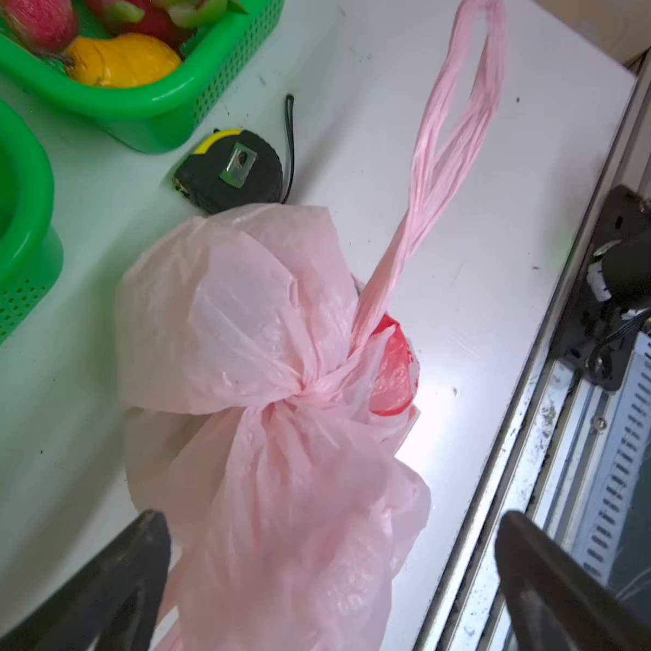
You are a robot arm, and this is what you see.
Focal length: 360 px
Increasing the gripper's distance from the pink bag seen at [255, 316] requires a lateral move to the right.
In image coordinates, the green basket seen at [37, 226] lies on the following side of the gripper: left.
